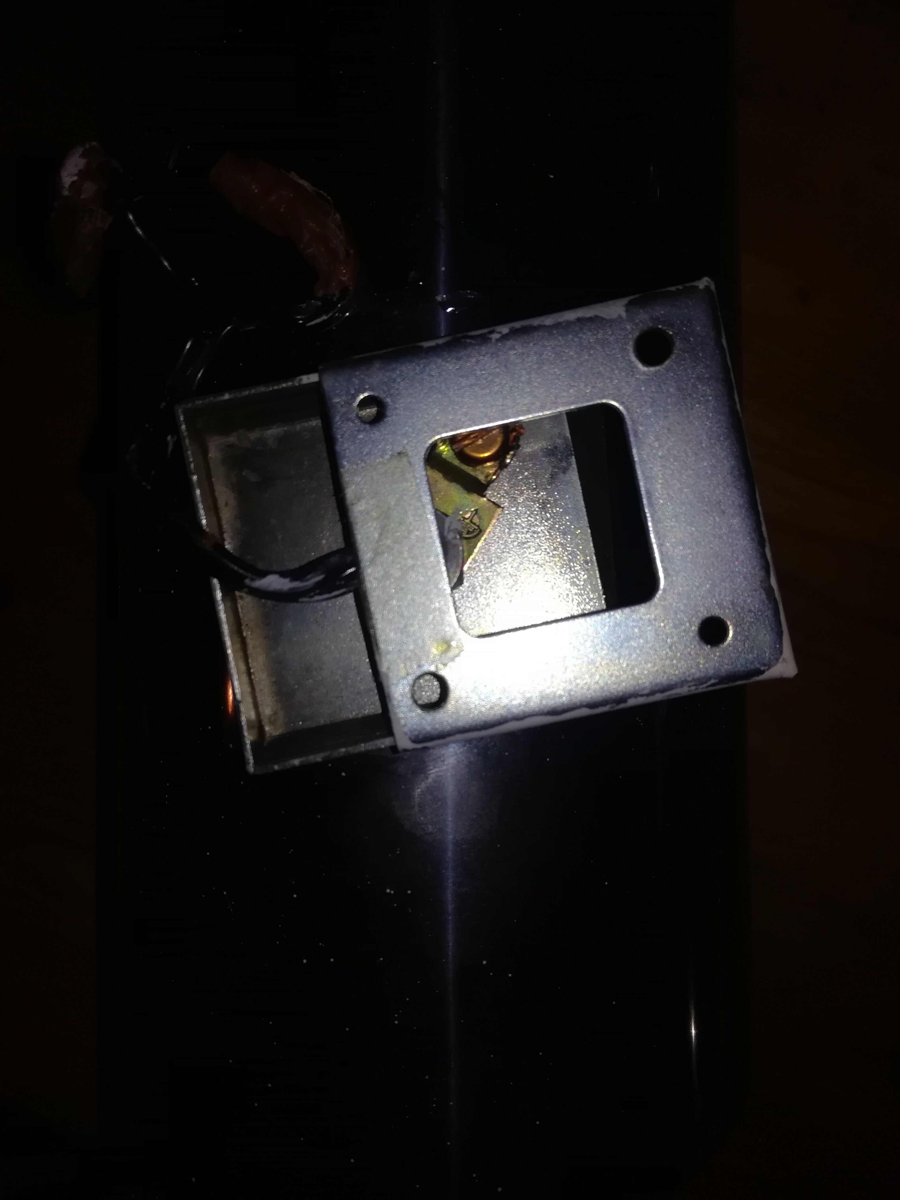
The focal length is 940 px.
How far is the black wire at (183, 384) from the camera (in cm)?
10.7
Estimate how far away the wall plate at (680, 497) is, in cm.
10.1
